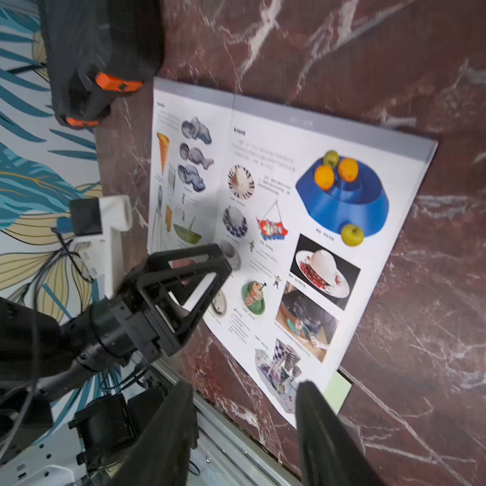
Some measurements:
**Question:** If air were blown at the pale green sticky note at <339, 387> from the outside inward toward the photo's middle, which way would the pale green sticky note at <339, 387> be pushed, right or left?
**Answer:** left

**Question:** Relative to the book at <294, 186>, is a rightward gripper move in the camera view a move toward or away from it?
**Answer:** toward

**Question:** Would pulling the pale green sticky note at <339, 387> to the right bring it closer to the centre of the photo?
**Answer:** no

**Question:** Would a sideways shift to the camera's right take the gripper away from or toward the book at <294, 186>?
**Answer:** toward

